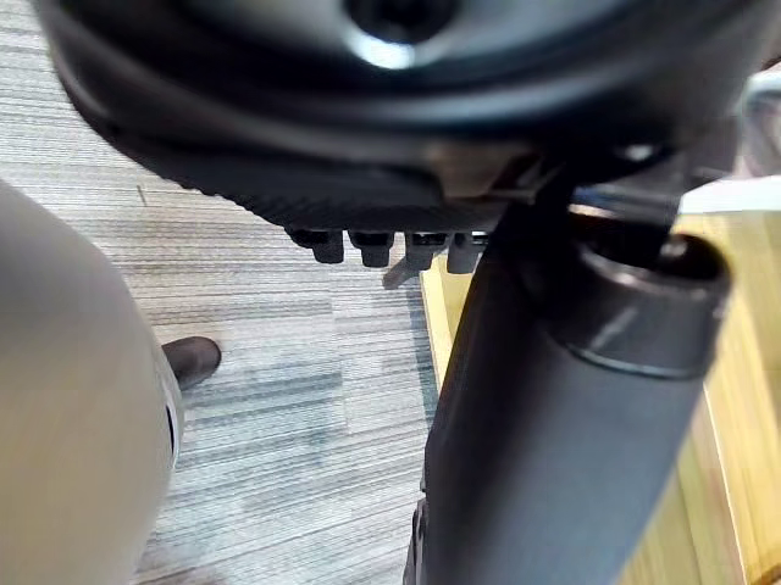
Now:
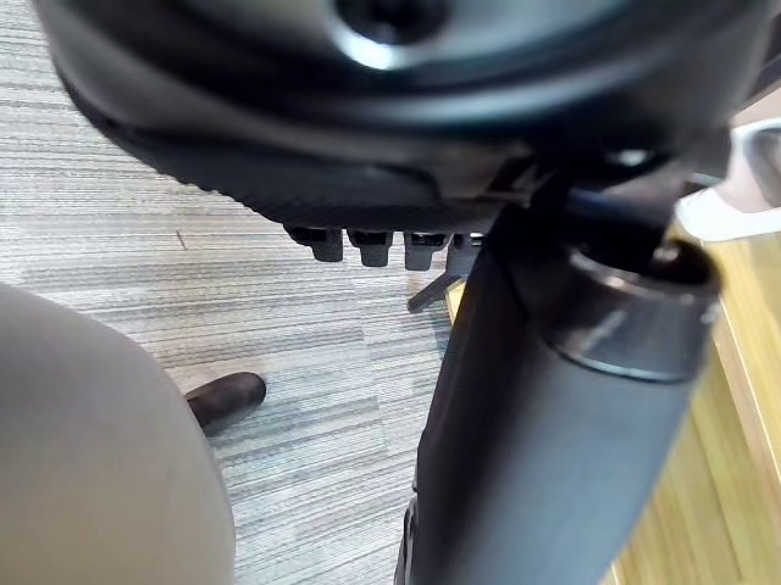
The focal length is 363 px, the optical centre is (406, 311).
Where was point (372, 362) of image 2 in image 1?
[339, 337]
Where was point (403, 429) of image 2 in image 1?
[366, 408]
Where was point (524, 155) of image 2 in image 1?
on the gripper
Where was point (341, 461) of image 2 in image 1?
[297, 436]
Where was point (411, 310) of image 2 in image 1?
[386, 286]
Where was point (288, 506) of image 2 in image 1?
[237, 477]
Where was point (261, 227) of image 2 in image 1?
hidden
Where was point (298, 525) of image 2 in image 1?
[246, 497]
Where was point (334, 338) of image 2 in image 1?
[300, 309]
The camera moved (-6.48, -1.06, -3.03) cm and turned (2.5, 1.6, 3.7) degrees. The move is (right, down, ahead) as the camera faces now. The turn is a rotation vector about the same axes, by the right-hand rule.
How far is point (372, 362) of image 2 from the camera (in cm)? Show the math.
Match in image 1: (339, 337)
Lens distortion: small
Without the rotation = (339, 337) rotated by (-2.5, -1.6, -3.7) degrees = (331, 358)
Parallax in x = 331 - 372 = -41 px
Pixels from centre = 331 - 406 = -75 px
Depth = (focal length × move right - pixels from centre × move ahead) / parallax = (363 × (-6.48) - (-75) × (-3.03)) / (-41) = (-2352.24 - 227.25) / (-41) = -2579.49 / (-41) = 62.9 cm
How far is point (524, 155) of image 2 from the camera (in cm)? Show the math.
Match in image 1: it moves with the camera, so can't triangulate
Depth ≈ 4.4 cm
